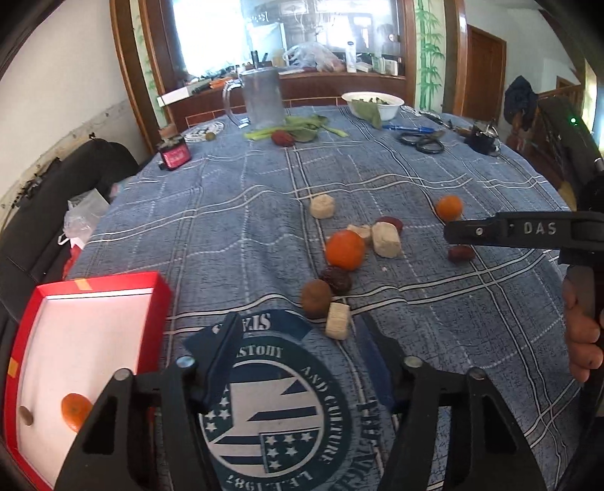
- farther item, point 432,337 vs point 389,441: point 432,337
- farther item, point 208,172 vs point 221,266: point 208,172
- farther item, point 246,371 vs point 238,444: point 246,371
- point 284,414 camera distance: 12.1 centimetres
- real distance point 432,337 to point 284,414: 11.4 centimetres
